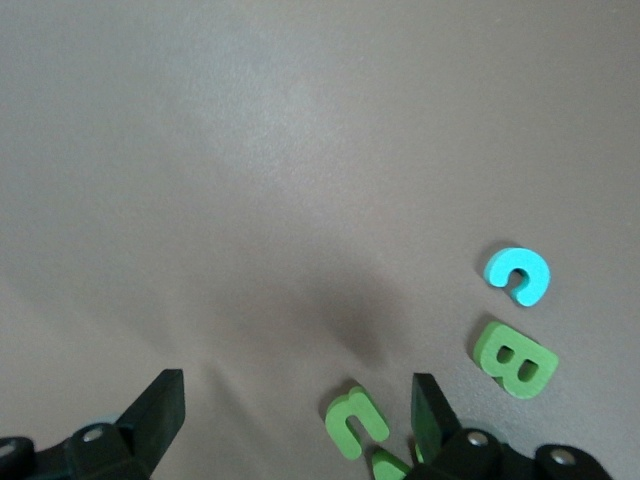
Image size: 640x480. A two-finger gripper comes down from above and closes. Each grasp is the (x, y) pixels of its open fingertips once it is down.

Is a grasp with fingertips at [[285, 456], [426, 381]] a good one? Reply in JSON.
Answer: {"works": true}

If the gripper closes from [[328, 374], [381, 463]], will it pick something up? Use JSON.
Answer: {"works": false, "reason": "blocked"}

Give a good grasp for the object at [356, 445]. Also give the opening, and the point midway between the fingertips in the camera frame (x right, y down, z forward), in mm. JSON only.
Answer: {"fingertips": [[311, 446], [398, 391]], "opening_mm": 47, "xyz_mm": [14, 78, 173]}

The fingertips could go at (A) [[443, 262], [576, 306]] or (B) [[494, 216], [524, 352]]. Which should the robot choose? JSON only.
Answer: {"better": "A", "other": "blocked"}

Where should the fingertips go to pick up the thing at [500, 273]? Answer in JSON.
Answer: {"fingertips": [[445, 231], [584, 316]]}

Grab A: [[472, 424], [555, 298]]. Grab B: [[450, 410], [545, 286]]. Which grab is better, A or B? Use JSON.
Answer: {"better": "A", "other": "blocked"}

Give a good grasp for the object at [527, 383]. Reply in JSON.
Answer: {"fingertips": [[450, 316], [572, 393]]}

